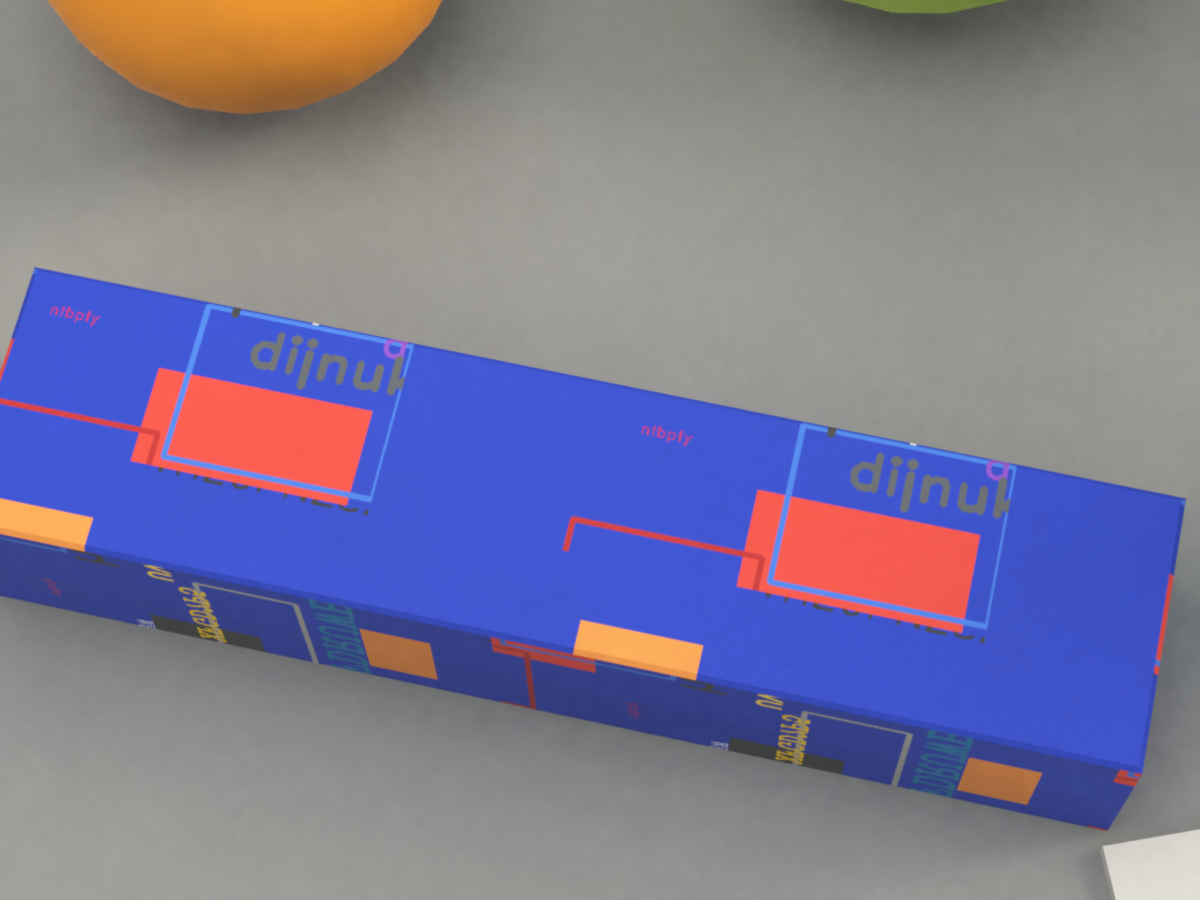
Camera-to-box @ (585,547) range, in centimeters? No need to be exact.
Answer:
Around 45 centimeters.
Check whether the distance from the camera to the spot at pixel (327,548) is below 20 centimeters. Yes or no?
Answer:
No.
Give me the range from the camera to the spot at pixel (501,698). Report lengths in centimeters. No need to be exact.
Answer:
Around 47 centimeters.
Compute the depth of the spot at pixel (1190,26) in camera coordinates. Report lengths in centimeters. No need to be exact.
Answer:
Around 52 centimeters.
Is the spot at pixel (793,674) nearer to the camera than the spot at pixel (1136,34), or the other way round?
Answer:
The spot at pixel (793,674).
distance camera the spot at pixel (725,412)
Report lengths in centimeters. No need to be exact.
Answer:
Around 45 centimeters.
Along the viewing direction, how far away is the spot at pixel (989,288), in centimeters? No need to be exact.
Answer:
Around 50 centimeters.
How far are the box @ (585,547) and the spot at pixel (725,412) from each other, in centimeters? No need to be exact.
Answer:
Around 3 centimeters.
